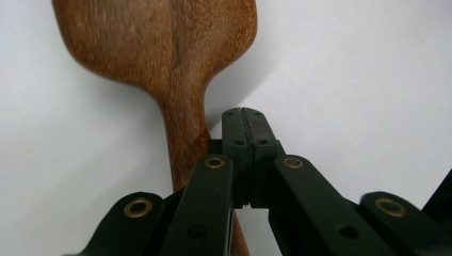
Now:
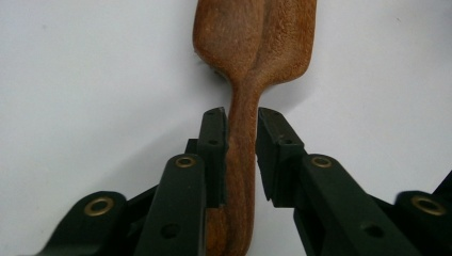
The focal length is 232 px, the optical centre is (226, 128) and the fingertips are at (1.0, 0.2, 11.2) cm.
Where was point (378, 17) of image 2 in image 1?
out of view
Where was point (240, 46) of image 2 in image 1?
[142, 36]
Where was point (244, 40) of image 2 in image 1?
[145, 22]
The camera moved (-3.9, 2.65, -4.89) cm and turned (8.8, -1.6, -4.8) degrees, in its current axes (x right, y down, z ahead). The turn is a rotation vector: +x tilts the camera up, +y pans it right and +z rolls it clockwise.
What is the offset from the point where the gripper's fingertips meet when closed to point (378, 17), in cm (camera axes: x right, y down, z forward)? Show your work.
In image 1: out of view, so can't triangulate
Depth by eye ≈ 22.1 cm
Right of the camera ≈ 14.7 cm
Down from the camera ≈ -10.7 cm
From the fingertips = (right, down, depth) - fingertips = (14.7, -10.7, 22.1) - (1.0, 0.2, 11.2) = (13.7, -10.9, 10.9) cm
Would the fingertips close on that exact spot? no
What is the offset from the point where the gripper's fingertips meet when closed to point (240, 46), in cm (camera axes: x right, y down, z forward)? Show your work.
In image 1: (142, 36)
Lens distortion: small
Corrected for the turn = (142, 36) rotated by (-8.8, 1.6, 4.8) degrees = (159, 70)
Disparity in x = 159 - 240 = -81 px
Pixels from centre = 159 - 226 = -67 px
Depth = (focal length * move right - pixels from centre * move ahead) / disparity = (232 * (-3.9) - (-67) * (-4.89)) / (-81) = (-904.8 - 327.63) / (-81) = -1232.43 / (-81) = 15.2 cm
Right of the camera = (x - centre x) * depth / focal length = (240 - 226) * 15.2 / 232 = 0.9 cm
Down from the camera = (y - centre y) * depth / focal length = (46 - 128) * 15.2 / 232 = -5.4 cm
From the fingertips = (right, down, depth) - fingertips = (0.9, -5.4, 15.2) - (1.0, 0.2, 11.2) = (-0.1, -5.6, 4.0) cm
Would the fingertips close on that exact spot? no
